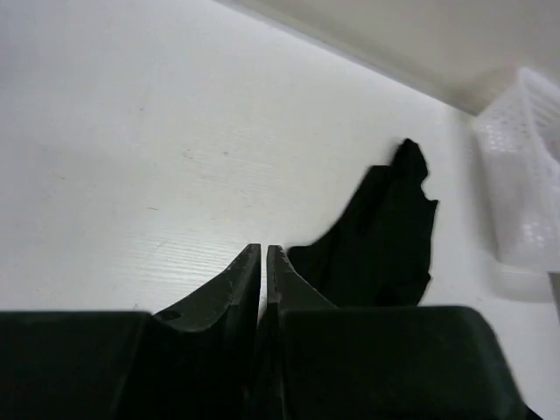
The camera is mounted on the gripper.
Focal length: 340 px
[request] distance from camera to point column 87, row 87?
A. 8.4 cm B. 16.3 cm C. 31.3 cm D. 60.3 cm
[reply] C. 31.3 cm
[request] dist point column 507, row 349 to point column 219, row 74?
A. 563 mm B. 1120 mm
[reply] A. 563 mm
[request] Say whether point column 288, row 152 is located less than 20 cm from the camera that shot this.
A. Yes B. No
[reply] B. No
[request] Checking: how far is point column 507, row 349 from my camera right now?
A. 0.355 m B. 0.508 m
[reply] B. 0.508 m
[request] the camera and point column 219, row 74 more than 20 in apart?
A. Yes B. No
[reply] B. No
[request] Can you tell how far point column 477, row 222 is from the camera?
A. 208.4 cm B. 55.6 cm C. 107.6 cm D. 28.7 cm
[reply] B. 55.6 cm
